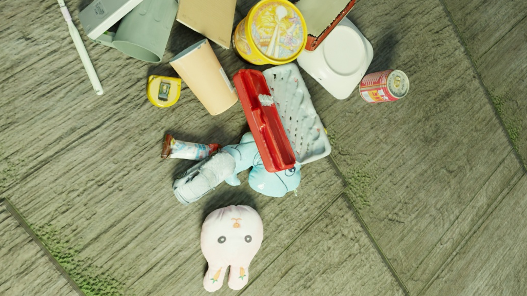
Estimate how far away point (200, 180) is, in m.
0.814
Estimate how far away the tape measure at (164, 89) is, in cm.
82.5
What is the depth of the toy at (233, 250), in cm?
85.6
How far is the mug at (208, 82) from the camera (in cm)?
84.2
